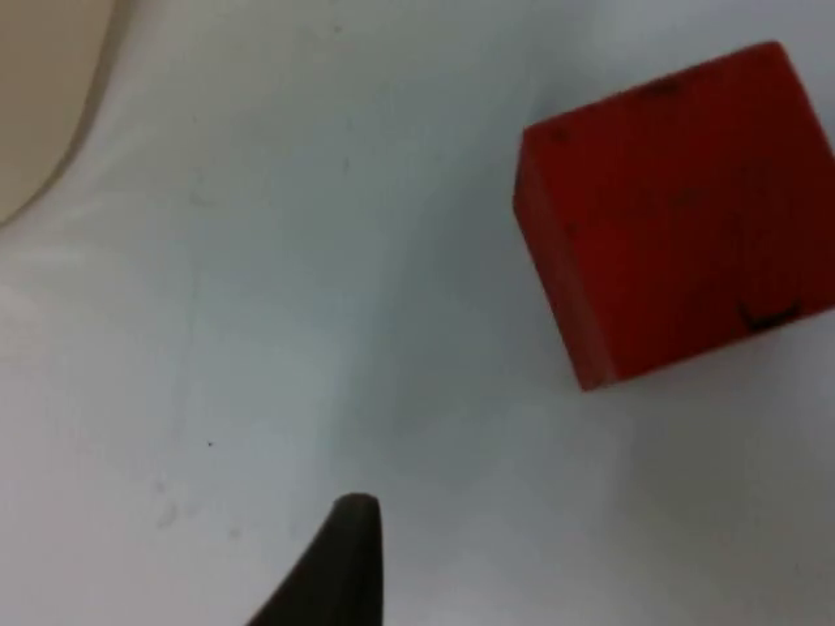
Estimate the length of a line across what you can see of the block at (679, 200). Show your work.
Physical span ≈ 4.9 cm
Opposite edges: (639, 86), (730, 343)
Span in the image = √((730 - 639)² + (343 - 86)²) = 273 px
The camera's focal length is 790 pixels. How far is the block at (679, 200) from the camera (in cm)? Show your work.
Distance = focal length × physical span / span in the image = 790 × 4.9 / 273 = 14.2 cm
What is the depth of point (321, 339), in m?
0.19
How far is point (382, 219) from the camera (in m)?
0.20
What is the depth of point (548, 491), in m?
0.18
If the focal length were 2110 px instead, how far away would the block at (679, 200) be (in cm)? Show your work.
Distance = focal length × physical span / span in the image = 2110 × 4.9 / 273 = 37.9 cm
